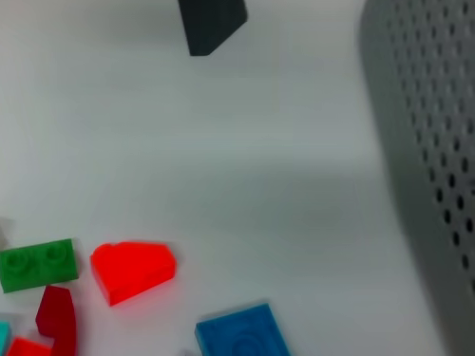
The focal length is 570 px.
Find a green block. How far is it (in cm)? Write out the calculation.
Pixel: (43, 264)
Opposite edges: (33, 245), (40, 285)
Span in the image = sqrt((40 - 33)**2 + (285 - 245)**2) = 41 px
Physical span ~ 1.7 cm
Depth = focal length * physical span / span in the image = 570 * 1.7 / 41 = 23.6 cm
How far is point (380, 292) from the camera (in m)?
0.251
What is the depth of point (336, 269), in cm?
25.5
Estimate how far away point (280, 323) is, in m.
0.240
